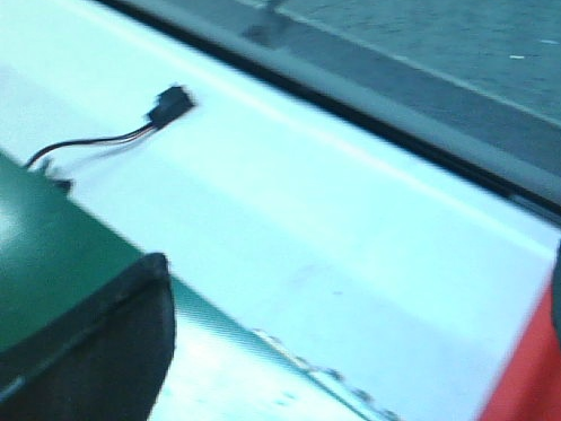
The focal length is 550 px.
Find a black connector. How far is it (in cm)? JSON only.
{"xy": [174, 102], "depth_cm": 43.3}
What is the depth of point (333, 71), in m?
0.382
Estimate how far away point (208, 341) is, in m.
0.244
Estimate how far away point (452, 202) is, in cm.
37.7
